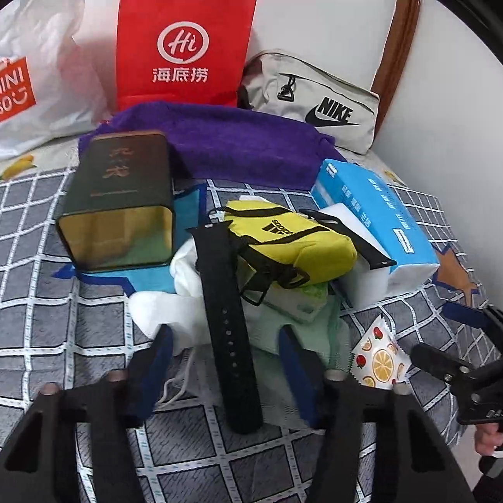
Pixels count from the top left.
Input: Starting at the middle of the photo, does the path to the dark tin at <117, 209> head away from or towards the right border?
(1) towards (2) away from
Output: 2
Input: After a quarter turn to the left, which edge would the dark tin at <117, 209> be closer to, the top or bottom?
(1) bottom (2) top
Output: 1
